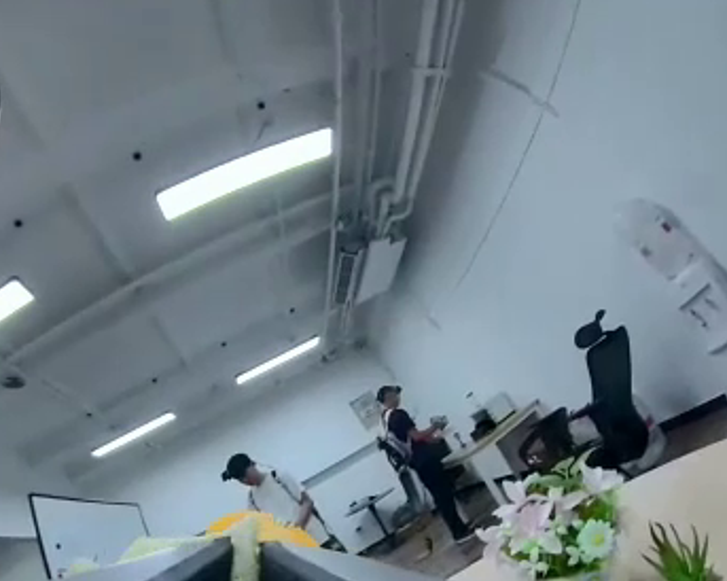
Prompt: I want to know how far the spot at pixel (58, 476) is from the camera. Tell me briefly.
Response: Approximately 2.89 meters.

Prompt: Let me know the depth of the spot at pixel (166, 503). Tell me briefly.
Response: The spot at pixel (166, 503) sits about 3.37 meters away.

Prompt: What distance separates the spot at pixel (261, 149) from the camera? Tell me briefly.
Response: It's about 2.00 meters away.

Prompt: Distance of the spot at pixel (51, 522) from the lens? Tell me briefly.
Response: It's about 0.83 meters away.

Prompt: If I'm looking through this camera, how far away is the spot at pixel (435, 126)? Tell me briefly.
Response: Approximately 3.14 meters.

